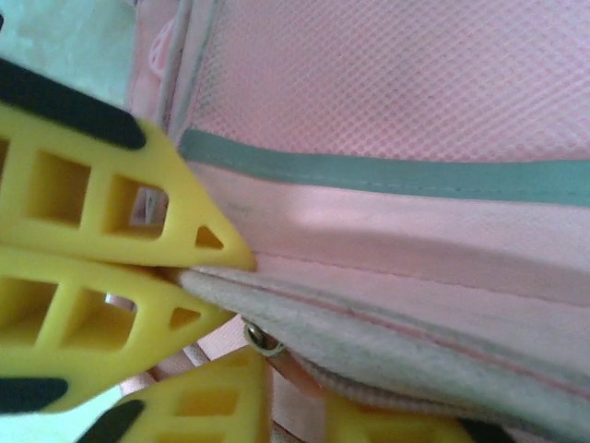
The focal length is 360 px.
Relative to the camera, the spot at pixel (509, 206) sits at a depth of 3.0 inches.
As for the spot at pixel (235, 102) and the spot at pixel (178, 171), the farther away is the spot at pixel (235, 102).
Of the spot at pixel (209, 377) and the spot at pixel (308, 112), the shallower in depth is the spot at pixel (209, 377).
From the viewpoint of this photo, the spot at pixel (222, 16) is 4.3 inches away.
